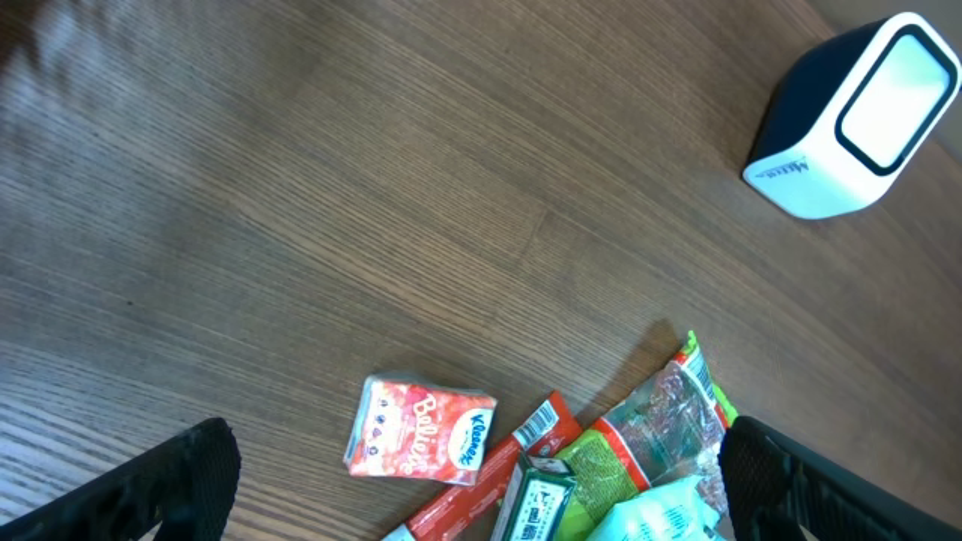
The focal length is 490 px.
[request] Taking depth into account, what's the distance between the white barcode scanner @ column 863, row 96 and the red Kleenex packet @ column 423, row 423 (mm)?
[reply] 355 millimetres.
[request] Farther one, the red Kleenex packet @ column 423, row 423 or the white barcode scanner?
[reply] The white barcode scanner.
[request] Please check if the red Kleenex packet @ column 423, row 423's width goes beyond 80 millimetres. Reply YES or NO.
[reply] NO.
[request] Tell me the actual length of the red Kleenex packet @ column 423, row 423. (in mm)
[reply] 72 millimetres.
